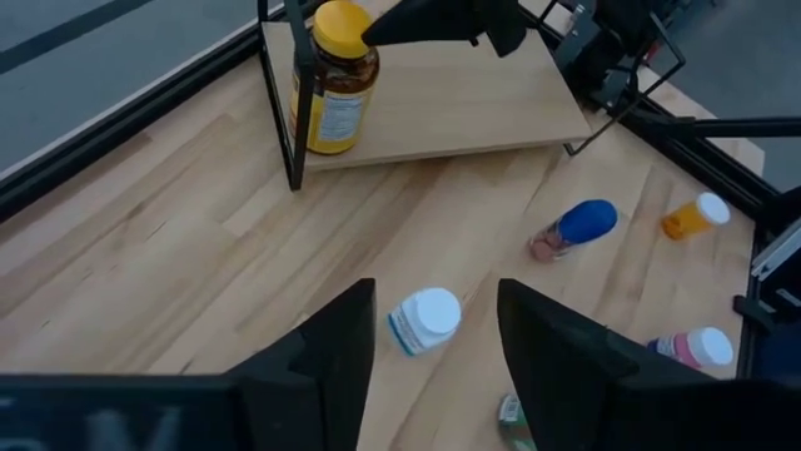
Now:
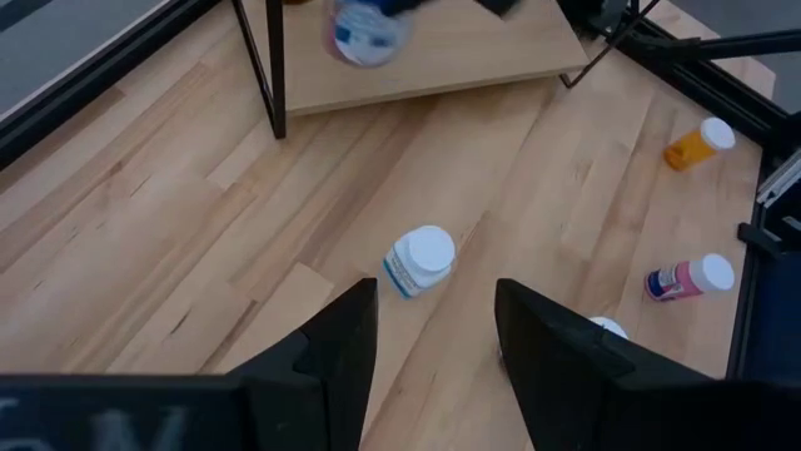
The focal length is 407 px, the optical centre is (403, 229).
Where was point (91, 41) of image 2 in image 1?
[127, 90]
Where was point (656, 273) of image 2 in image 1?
[655, 343]
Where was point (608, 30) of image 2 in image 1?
[609, 104]
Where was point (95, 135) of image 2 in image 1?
[119, 178]
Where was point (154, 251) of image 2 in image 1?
[164, 294]
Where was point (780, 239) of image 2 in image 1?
[774, 311]
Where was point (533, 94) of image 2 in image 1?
[538, 160]
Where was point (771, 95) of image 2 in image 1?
[762, 173]
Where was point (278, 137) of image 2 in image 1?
[293, 188]
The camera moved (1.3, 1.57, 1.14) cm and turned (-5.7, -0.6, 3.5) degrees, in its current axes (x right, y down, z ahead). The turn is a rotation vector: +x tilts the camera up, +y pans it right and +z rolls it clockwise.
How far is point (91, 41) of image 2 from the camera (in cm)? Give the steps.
Same point in image 1: (127, 90)
Lens distortion: small
Corrected for the turn = (127, 90) rotated by (5.7, 0.6, -3.5) degrees = (113, 62)
Parallax in x = 113 - 91 = 22 px
Pixels from centre = 113 - 403 = -290 px
Depth = (focal length · move right - pixels from centre · move ahead) / parallax = (407 · 1.3 - (-290) · 1.14) / 22 = (529.1 - (-330.6)) / 22 = 859.7 / 22 = 39.1 cm
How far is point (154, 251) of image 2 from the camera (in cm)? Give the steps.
Same point in image 1: (164, 294)
Lens distortion: small
Corrected for the turn = (164, 294) rotated by (5.7, 0.6, -3.5) degrees = (176, 267)
Parallax in x = 176 - 154 = 22 px
Pixels from centre = 176 - 403 = -227 px
Depth = (focal length · move right - pixels from centre · move ahead) / parallax = (407 · 1.3 - (-227) · 1.14) / 22 = (529.1 - (-258.78)) / 22 = 787.88 / 22 = 35.8 cm
